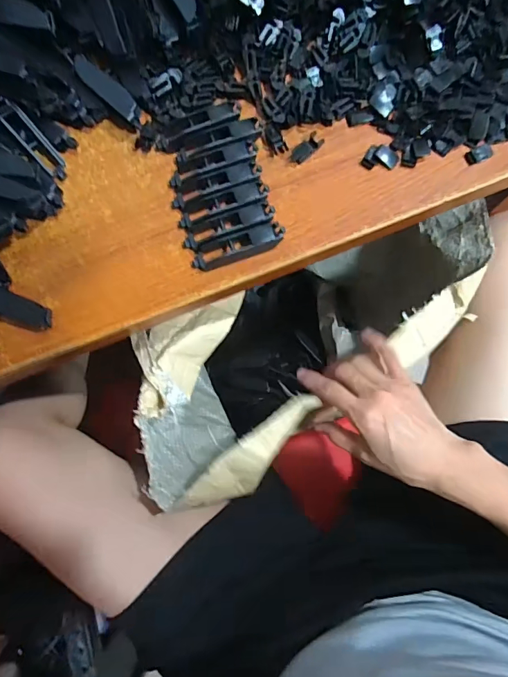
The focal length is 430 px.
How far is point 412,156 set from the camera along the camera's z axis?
13.70 inches

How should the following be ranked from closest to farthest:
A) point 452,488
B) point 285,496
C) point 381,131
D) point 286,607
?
point 452,488, point 381,131, point 286,607, point 285,496

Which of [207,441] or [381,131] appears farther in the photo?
[207,441]

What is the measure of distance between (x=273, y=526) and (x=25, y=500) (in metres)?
0.23

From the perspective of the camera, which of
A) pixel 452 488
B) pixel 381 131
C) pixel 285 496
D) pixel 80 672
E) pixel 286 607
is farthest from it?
pixel 80 672

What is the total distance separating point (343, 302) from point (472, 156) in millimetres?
296

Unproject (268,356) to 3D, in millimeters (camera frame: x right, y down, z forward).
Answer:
(23, 27, 661)

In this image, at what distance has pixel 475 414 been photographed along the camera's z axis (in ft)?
1.33

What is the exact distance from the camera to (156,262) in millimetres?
351

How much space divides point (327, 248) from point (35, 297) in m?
0.24

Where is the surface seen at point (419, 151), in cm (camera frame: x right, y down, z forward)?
(13.5, -15.2, 34.8)

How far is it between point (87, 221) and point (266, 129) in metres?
0.17

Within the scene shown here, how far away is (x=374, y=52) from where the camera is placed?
353mm

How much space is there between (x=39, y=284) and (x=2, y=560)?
38.7 cm

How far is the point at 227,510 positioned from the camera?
0.45m

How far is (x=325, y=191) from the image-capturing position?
35.1cm

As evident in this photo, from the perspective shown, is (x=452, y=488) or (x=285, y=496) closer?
(x=452, y=488)

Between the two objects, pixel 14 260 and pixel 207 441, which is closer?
pixel 14 260

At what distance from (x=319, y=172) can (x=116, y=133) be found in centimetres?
18.0

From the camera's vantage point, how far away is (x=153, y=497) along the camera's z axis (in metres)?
0.37

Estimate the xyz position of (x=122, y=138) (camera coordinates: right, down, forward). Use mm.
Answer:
(-114, -175, 371)

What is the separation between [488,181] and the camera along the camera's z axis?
1.123 feet

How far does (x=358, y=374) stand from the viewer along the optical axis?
1.191ft
